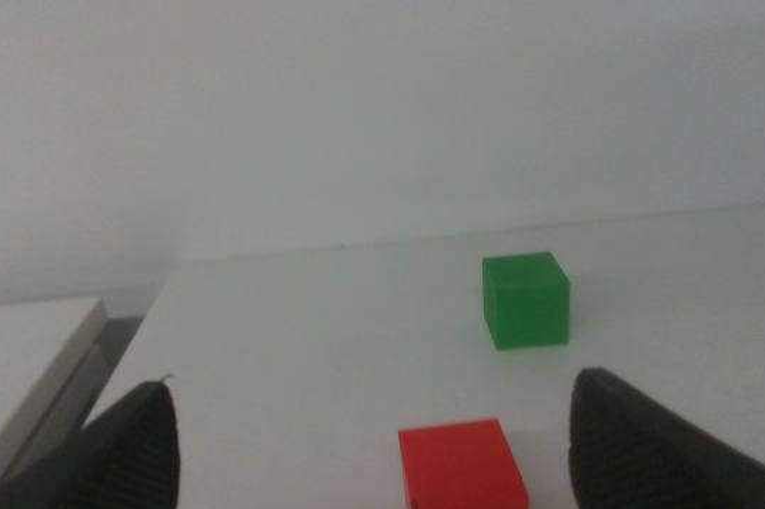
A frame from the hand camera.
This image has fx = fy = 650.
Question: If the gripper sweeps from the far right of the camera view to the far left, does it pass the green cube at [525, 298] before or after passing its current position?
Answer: before

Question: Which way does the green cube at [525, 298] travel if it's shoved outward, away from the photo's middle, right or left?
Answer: right

